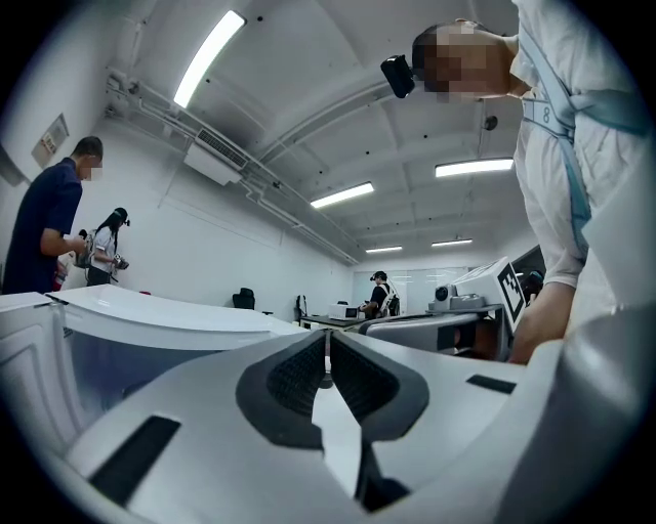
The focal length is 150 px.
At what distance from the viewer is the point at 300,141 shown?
2115 mm

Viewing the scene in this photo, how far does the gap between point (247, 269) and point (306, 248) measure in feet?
6.179

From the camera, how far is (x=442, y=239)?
4.718 metres

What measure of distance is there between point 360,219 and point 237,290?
3966mm

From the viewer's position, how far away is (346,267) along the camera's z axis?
6412 mm

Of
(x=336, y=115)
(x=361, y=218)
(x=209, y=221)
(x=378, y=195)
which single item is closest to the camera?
(x=336, y=115)

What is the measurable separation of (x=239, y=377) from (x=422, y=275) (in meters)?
5.816

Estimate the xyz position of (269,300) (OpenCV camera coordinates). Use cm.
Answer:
(-132.4, 92.2, 325.9)

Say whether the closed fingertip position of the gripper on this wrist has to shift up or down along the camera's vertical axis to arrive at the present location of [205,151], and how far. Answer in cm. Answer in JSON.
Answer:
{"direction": "up", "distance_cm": 161.3}

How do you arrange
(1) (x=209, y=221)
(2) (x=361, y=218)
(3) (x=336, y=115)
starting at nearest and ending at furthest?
(3) (x=336, y=115) < (1) (x=209, y=221) < (2) (x=361, y=218)

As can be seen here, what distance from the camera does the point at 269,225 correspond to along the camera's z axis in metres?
3.389

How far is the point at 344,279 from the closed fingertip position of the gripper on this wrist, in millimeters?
6123

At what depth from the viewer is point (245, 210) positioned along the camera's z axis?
288.3 cm

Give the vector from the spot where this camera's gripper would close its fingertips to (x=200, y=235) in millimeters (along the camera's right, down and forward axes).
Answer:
(-2169, -446, 2052)

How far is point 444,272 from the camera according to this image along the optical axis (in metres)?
4.443

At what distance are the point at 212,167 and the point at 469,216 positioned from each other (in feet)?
20.634

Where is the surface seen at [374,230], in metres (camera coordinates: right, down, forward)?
(1.629, -1.008, 5.312)

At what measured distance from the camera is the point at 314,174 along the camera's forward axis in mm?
3091

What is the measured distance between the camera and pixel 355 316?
100.48 inches

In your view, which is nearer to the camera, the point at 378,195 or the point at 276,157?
the point at 276,157

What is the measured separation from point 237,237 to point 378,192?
3.310m

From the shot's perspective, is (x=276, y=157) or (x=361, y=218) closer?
(x=276, y=157)

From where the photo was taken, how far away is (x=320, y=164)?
2.803 meters

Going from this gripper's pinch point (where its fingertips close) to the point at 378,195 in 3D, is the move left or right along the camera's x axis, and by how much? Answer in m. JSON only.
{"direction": "right", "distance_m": 1.246}

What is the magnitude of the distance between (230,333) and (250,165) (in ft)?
10.413

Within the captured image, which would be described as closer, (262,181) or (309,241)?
(262,181)

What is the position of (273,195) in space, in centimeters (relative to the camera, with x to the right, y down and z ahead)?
(-121.7, -139.2, 315.7)
